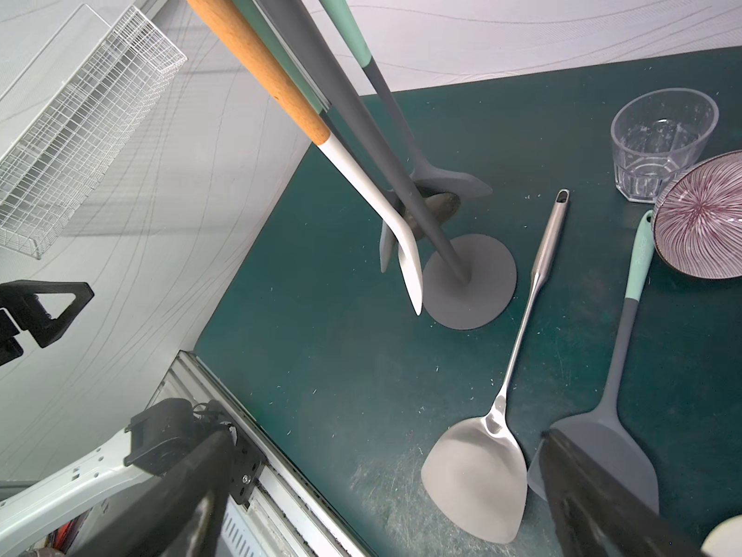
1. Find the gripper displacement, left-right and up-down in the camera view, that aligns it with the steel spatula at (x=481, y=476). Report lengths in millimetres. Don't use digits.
one hundred five millimetres right; two hundred forty-seven millimetres down
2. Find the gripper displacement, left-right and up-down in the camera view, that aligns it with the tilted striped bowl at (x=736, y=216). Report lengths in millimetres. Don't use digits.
three hundred twenty-five millimetres right; one millimetre up
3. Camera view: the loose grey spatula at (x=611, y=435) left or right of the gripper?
right
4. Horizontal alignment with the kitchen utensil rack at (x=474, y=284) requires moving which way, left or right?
right
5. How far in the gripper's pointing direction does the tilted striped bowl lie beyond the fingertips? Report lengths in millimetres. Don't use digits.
two hundred nineteen millimetres
